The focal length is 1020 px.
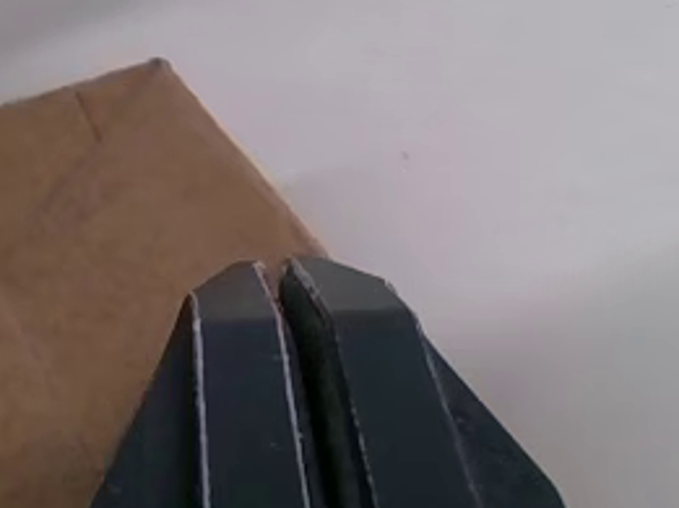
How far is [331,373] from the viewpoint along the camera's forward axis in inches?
2.88

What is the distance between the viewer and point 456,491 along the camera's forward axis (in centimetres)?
6.5

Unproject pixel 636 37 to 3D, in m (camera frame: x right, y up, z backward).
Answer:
(0.069, 0.051, -0.254)

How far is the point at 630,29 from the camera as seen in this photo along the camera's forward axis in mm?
256

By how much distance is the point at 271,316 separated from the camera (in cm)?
8.4

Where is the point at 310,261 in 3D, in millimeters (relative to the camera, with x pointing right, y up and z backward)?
(-3, -1, -104)

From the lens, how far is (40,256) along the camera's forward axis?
4.34 inches

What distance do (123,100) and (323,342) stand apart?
0.204 ft

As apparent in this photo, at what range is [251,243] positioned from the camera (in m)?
0.117

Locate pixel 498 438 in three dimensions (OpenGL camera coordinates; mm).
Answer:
(11, -13, -74)

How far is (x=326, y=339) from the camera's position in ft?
0.250

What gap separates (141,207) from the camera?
0.116 metres

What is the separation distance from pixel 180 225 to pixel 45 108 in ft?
0.083

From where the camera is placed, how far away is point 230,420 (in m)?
0.068
